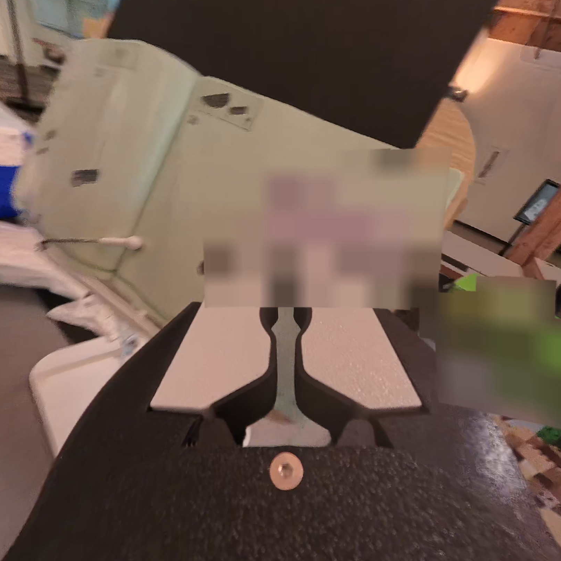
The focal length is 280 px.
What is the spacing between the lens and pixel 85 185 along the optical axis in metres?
0.23

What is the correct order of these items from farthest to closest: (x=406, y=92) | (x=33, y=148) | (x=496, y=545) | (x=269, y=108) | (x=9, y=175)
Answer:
1. (x=9, y=175)
2. (x=33, y=148)
3. (x=269, y=108)
4. (x=406, y=92)
5. (x=496, y=545)

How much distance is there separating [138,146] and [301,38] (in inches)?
5.43

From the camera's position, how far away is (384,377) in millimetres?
70

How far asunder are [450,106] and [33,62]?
6834 millimetres

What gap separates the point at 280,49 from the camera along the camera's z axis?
18.7cm

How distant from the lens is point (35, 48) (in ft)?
15.16

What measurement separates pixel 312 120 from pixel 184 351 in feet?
0.54

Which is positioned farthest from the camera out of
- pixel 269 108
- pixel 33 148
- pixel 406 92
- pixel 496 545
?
pixel 33 148

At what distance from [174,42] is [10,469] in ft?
1.26

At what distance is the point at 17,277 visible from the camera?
1.259 feet

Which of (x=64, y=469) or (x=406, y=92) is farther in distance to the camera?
(x=406, y=92)

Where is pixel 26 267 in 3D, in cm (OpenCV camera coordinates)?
(-33.1, -1.7, 37.2)

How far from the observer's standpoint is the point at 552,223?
1.89 metres

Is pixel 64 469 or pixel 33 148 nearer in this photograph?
pixel 64 469

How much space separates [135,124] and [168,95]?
0.03m

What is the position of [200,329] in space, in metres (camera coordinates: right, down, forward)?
(-0.024, 0.015, 0.085)

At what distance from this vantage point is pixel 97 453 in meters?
0.06

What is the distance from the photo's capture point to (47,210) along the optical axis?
0.806 ft

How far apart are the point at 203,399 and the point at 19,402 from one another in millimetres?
351

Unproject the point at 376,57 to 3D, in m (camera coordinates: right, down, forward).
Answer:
(0.060, -0.137, 0.168)

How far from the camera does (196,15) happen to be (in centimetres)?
21.2

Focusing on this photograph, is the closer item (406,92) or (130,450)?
(130,450)
